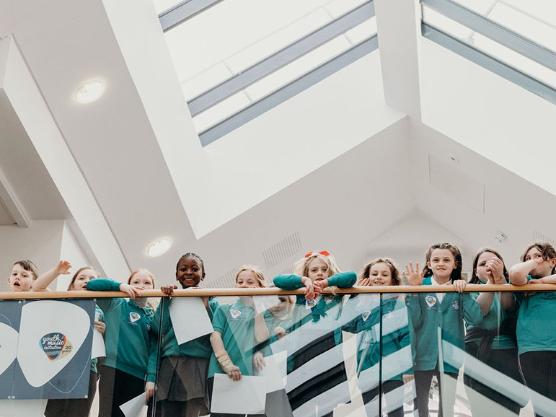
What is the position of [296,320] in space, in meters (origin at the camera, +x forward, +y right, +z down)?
(7.35, 0.12, 0.73)

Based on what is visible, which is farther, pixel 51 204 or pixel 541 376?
pixel 51 204

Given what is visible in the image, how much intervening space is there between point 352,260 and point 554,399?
9.63 m

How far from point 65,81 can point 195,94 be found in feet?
9.08

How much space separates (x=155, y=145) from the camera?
38.0ft

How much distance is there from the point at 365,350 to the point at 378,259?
78 cm

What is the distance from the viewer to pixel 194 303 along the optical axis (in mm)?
7494

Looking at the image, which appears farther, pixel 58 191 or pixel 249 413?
pixel 58 191

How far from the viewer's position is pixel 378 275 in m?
7.55

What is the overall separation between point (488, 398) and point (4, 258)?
596 centimetres

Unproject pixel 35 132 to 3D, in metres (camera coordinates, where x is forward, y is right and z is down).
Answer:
(10.01, -2.10, -0.66)

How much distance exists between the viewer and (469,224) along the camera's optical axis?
50.0 ft

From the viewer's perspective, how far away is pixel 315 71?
44.7 ft

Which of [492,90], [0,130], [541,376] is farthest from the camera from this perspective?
[492,90]

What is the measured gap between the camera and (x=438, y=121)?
1337cm

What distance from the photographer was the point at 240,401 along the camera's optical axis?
7.15 metres

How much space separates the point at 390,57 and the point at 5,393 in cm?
674

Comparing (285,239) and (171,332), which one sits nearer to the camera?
(171,332)

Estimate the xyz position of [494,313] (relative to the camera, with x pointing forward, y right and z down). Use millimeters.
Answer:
(7058, 1371, 666)

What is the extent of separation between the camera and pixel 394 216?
1590 centimetres

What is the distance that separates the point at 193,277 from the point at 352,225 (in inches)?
303

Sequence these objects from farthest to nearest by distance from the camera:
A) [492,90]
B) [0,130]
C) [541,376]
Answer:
[492,90] > [0,130] > [541,376]

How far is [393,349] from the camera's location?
283 inches
